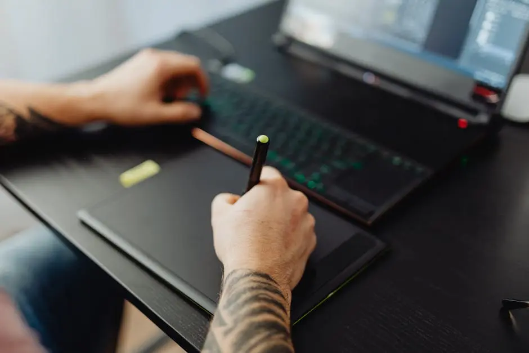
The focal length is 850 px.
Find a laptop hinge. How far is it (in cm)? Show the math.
Location: (385, 81)
Endpoints: (272, 38), (490, 119)
Apparent span = √((490 - 272)² + (119 - 38)²) = 233 px
True span ≈ 26.5 cm
Depth = focal length · true span / apparent span = 850 · 26.5 / 233 = 96.7 cm
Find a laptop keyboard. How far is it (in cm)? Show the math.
Location: (310, 150)
Endpoints: (206, 101), (403, 193)
Apparent span = √((403 - 206)² + (193 - 101)²) = 217 px
True span ≈ 21.5 cm
Depth = focal length · true span / apparent span = 850 · 21.5 / 217 = 84.2 cm
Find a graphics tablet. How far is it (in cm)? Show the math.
Location: (188, 236)
Endpoints: (80, 211), (366, 265)
Apparent span = √((366 - 80)² + (265 - 211)²) = 291 px
True span ≈ 25.8 cm
Depth = focal length · true span / apparent span = 850 · 25.8 / 291 = 75.4 cm
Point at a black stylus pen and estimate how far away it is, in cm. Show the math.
Location: (258, 161)
Endpoints: (245, 193), (265, 135)
Apparent span = √((265 - 245)² + (193 - 135)²) = 61 px
True span ≈ 5.2 cm
Depth = focal length · true span / apparent span = 850 · 5.2 / 61 = 72.5 cm
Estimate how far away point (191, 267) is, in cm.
71.3
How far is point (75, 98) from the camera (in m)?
0.88
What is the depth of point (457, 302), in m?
0.70
